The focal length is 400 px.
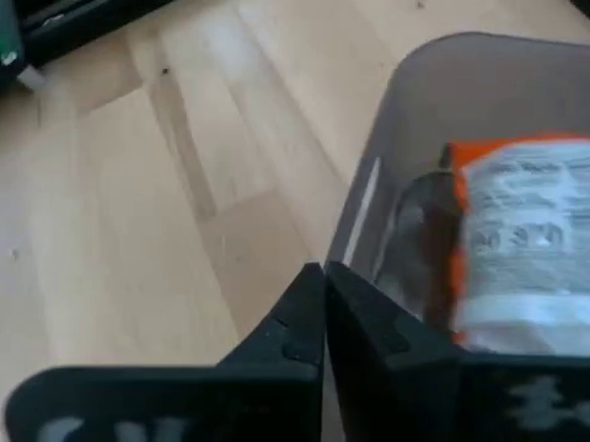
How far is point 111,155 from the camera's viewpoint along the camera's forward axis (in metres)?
0.209

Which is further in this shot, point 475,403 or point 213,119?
point 213,119

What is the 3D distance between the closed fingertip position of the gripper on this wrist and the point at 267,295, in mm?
68

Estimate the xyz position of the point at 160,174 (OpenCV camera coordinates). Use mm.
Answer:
(-69, -23, 200)

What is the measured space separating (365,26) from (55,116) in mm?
181

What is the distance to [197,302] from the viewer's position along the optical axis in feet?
0.578

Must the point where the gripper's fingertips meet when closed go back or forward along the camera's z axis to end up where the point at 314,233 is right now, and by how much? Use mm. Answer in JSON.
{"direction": "forward", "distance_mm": 70}

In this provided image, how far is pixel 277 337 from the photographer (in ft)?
0.223

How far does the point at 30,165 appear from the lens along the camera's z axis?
8.39 inches

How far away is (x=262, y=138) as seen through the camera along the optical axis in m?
0.199

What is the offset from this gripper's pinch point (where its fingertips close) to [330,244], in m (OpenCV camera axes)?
(0.009, -0.008, 0.063)

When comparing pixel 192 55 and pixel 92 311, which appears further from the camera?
pixel 192 55

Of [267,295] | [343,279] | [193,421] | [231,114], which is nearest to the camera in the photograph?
[193,421]

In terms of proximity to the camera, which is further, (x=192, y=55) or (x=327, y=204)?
(x=192, y=55)

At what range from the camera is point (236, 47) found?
0.221m

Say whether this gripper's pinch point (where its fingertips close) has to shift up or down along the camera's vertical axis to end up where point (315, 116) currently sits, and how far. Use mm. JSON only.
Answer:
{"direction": "up", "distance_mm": 71}

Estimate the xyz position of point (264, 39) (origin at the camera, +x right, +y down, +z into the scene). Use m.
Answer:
(-0.017, -0.101, 0.220)

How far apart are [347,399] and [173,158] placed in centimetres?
15.7

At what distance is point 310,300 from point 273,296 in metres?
0.091

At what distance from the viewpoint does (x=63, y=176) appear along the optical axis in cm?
20.8

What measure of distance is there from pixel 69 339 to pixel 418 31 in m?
0.230

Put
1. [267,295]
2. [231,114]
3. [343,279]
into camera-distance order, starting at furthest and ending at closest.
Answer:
[231,114], [267,295], [343,279]

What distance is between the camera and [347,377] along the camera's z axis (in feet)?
0.263

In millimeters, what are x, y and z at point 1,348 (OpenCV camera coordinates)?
(-139, 60, 181)

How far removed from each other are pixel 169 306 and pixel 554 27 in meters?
0.229

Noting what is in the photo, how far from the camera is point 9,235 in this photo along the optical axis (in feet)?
0.657

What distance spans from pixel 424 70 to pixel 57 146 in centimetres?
19.2
